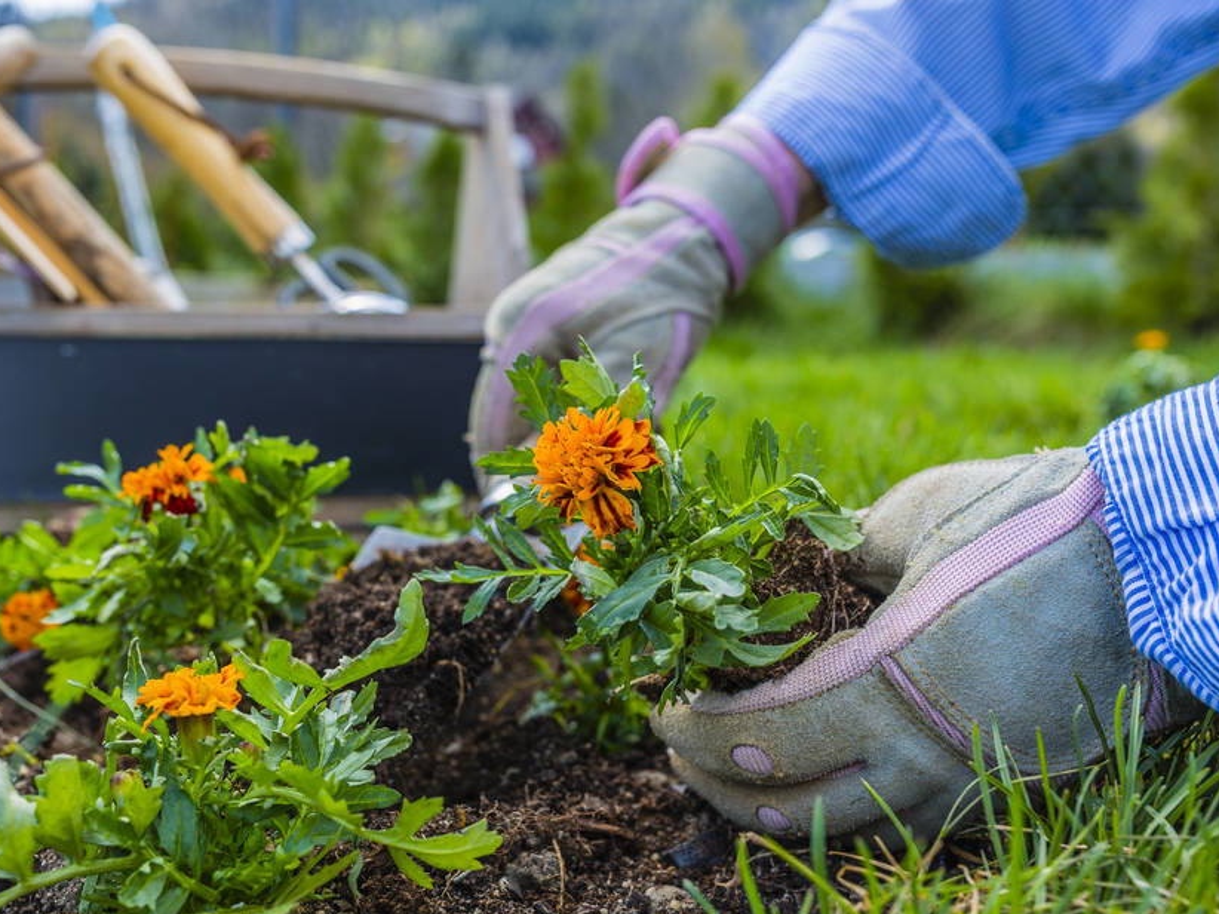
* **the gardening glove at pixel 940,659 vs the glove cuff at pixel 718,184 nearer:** the gardening glove
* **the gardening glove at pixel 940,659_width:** 10.6 cm
